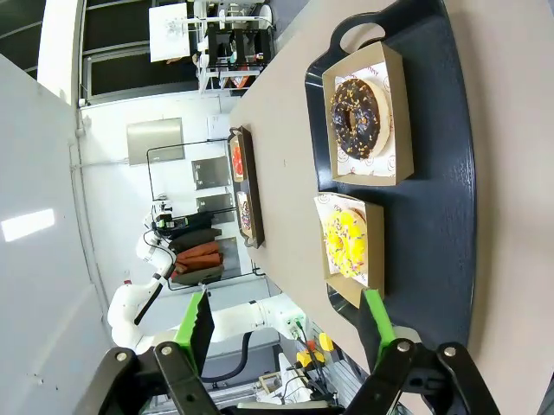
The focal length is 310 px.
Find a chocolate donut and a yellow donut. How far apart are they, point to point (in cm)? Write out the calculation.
Chocolate donut: at (360, 107), depth: about 31.8 cm
Yellow donut: at (344, 229), depth: about 39.5 cm
Difference across the image: about 13.5 cm
Depth difference = 39.5 - 31.8 = 7.7 cm
Straight-line distance = sqrt(difference across the image^2 + depth difference^2) = sqrt(13.5^2 + 7.7^2) = 15.5 cm
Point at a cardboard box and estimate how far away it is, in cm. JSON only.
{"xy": [376, 54], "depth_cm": 28.2}
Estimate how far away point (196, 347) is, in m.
0.118
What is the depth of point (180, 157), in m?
4.234
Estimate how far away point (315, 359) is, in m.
1.022
